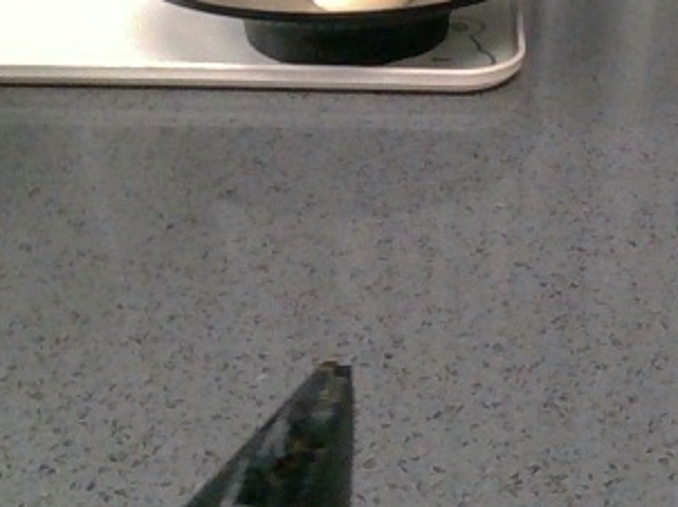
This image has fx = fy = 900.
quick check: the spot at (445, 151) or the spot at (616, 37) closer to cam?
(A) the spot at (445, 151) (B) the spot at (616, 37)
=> A
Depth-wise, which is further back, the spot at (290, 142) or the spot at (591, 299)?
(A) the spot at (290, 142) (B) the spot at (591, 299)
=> A
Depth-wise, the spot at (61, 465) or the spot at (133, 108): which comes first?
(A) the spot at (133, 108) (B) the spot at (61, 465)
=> B
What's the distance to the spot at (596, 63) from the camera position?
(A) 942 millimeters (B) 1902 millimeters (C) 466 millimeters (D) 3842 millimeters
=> C
